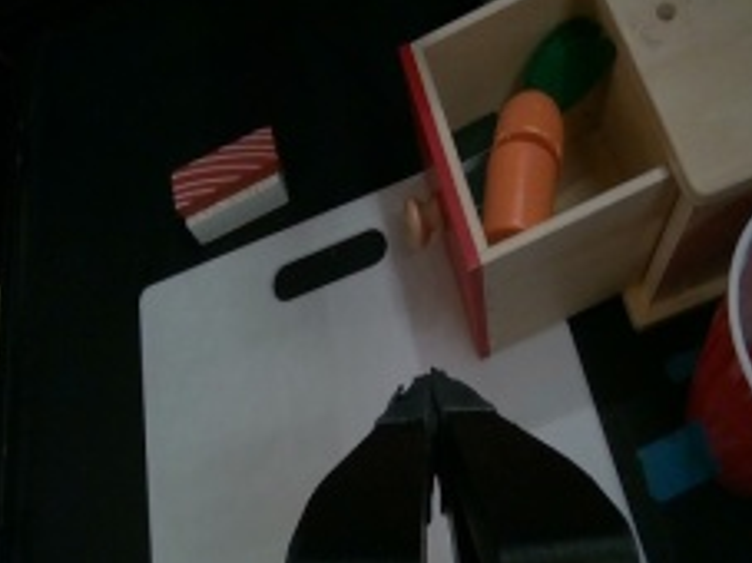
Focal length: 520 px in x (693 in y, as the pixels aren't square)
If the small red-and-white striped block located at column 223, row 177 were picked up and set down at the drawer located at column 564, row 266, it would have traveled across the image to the right.
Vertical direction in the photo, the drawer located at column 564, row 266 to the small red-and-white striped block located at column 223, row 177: up.
